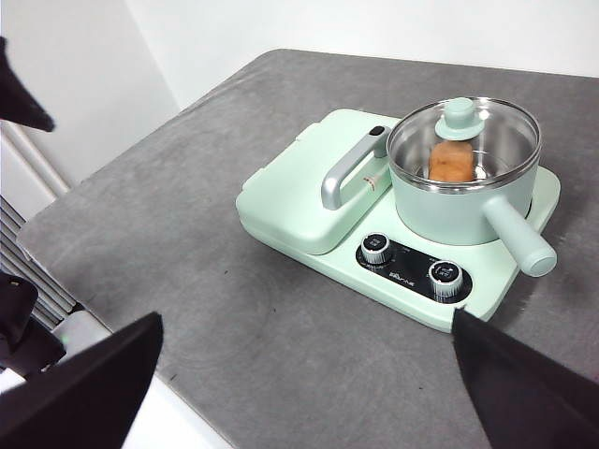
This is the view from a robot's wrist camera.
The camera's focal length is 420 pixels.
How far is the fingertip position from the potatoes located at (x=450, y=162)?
Approx. 370 millimetres.
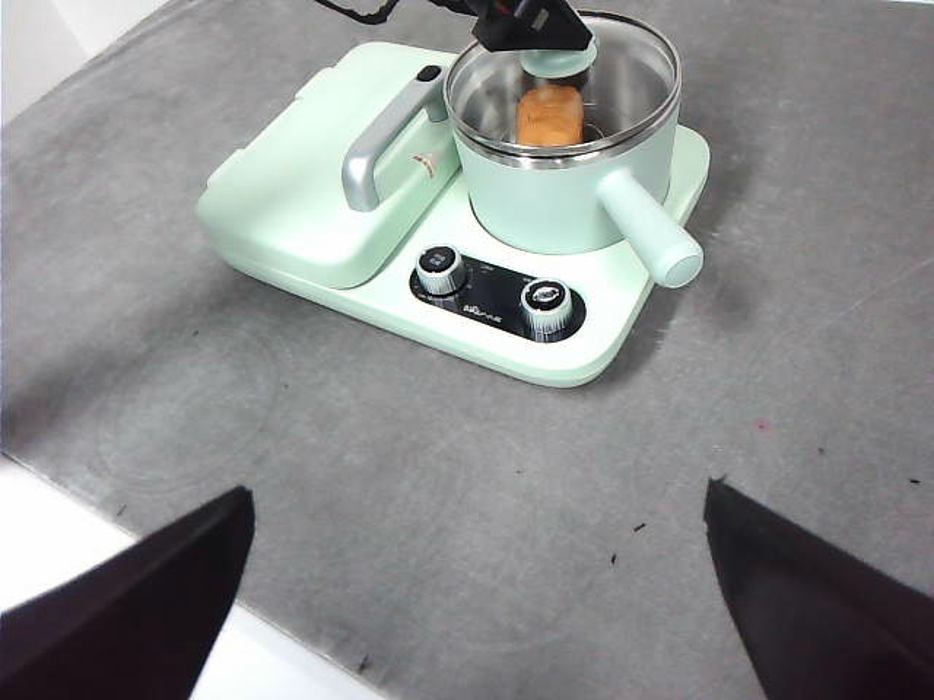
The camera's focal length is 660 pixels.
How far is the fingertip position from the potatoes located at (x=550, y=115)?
Approx. 363 millimetres.
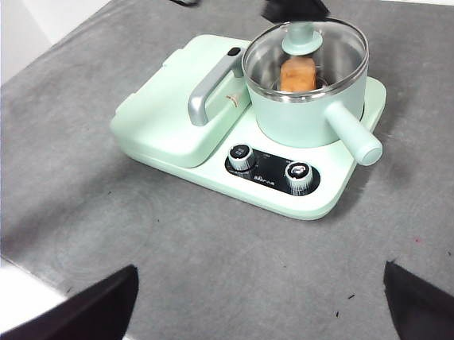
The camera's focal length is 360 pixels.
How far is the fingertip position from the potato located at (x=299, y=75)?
Approx. 361 millimetres.
